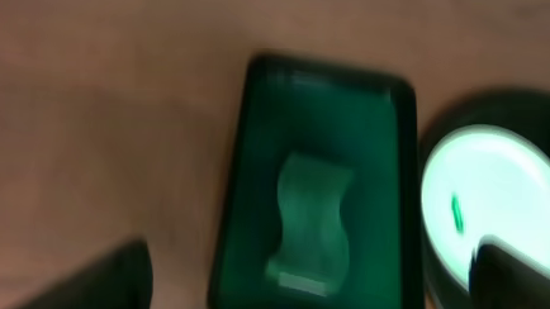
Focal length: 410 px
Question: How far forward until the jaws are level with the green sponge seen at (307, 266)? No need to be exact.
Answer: 19cm

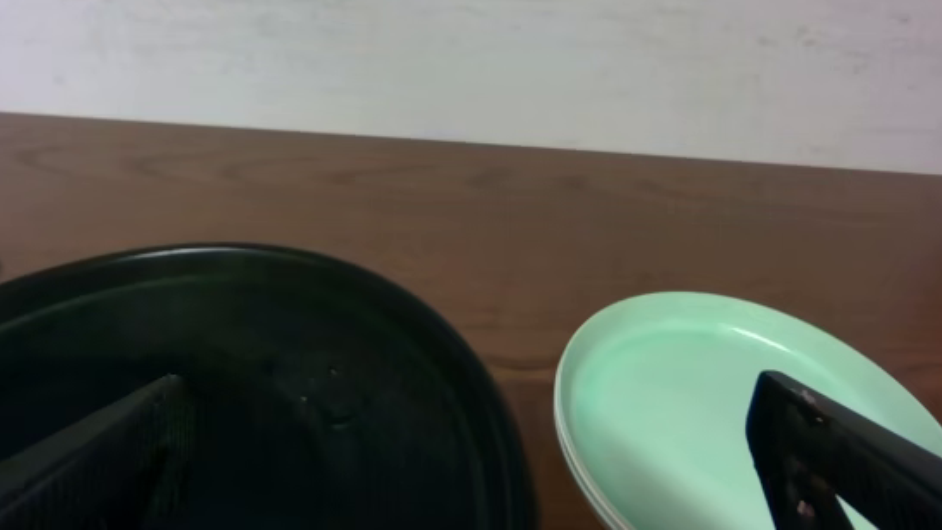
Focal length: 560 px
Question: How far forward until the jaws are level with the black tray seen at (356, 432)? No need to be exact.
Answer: 14cm

